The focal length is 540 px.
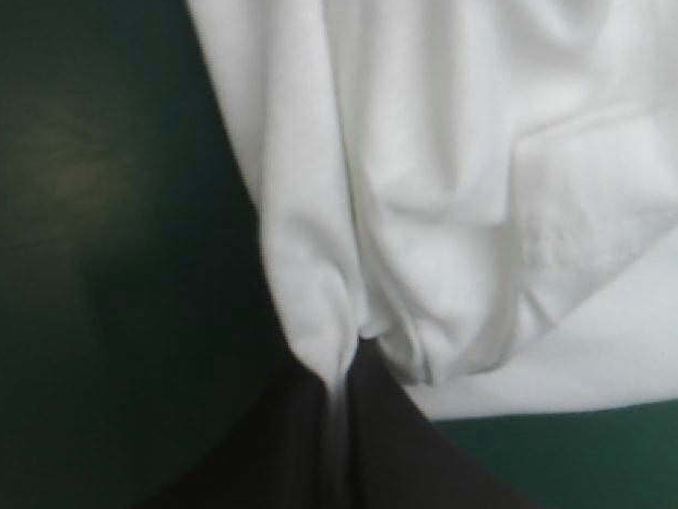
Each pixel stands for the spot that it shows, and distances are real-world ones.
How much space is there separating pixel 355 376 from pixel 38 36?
0.279 ft

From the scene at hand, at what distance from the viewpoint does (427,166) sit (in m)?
0.110

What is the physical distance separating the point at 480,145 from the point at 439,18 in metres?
0.026

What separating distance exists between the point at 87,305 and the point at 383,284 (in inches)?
2.49

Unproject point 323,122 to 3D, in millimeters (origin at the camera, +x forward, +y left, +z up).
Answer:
(105, 3, 26)

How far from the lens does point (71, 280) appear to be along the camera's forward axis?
0.114 metres

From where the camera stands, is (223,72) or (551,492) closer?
(223,72)

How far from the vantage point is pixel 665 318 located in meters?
0.130

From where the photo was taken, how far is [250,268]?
0.116m

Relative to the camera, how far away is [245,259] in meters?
0.116

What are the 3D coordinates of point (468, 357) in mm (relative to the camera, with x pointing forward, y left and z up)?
(124, -29, -23)

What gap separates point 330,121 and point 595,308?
0.076 metres

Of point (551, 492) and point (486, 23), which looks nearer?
point (486, 23)

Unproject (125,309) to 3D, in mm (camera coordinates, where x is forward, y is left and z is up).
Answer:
(117, 46, -12)

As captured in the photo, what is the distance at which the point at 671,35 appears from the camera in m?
0.111

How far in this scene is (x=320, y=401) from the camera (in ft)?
0.299

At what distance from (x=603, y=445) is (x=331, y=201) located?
0.315 ft

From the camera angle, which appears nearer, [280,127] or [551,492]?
[280,127]

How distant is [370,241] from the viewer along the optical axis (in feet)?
0.367

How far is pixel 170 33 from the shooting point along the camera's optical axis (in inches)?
3.93
